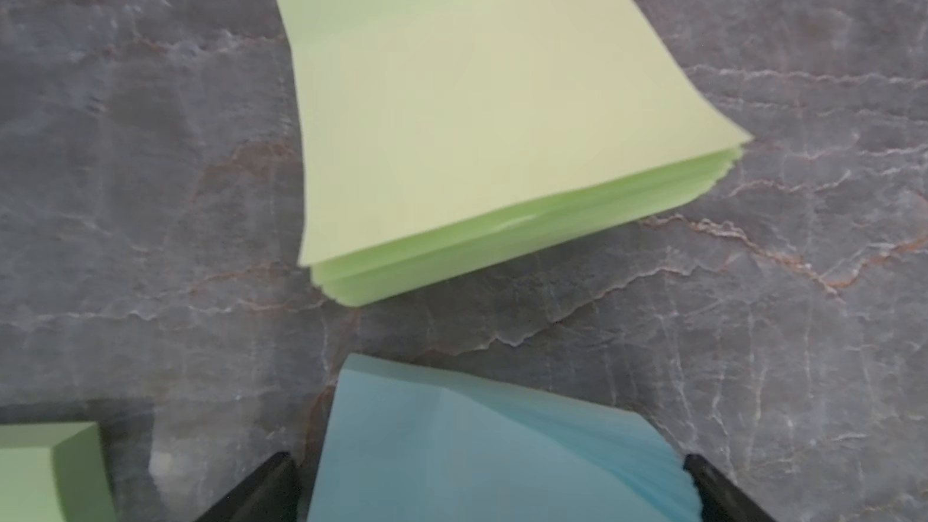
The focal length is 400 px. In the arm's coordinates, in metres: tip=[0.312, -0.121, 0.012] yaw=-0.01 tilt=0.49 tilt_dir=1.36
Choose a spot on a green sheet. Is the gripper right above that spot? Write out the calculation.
Green sheet: at (497, 96)
Where the gripper would land: (479, 466)
Offset right in the picture: about 0.001 m
Offset up in the picture: about 0.078 m
Picture right, in the arm's axes = (cos(yaw), sin(yaw)) = (cos(-0.01), sin(-0.01)) = (1.000, -0.010)
Picture up, in the arm's axes = (-sin(yaw), cos(yaw)) = (0.010, 1.000)
Move = offset right * picture right + offset up * picture up = 0.001 * (1.000, -0.010) + 0.078 * (0.010, 1.000) = (0.002, 0.078) m
Goal = tip + move = (0.312, -0.121) + (0.002, 0.078) = (0.314, -0.043) m
Length of the move = sqrt(0.002^2 + 0.078^2) = 0.078 m
Lined up (within 0.02 m)? 0.078 >= 0.02, so no
